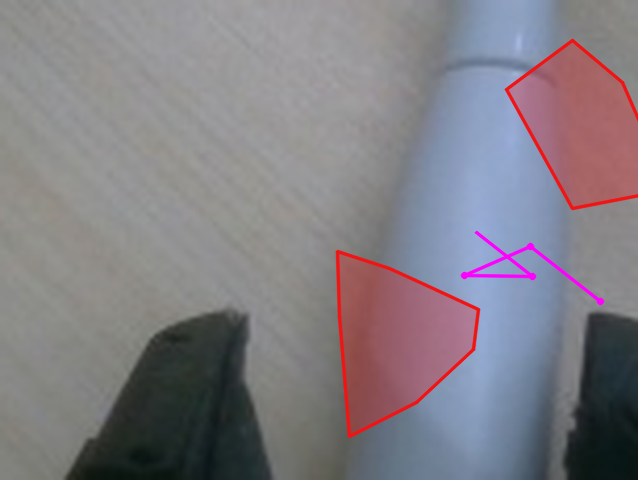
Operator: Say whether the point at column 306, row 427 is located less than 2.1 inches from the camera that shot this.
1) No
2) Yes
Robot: 1)
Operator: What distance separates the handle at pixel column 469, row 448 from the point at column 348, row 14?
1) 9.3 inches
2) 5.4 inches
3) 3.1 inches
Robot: 3)
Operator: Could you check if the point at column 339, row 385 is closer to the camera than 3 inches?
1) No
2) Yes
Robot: 1)
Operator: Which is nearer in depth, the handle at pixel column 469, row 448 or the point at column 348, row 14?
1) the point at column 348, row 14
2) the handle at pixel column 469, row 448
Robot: 2)
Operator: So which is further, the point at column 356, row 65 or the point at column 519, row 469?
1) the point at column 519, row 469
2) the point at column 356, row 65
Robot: 2)
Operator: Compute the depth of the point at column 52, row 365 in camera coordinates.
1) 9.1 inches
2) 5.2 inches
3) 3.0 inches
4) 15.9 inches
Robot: 2)
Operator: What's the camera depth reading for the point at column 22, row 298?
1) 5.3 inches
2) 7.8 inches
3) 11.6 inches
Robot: 1)
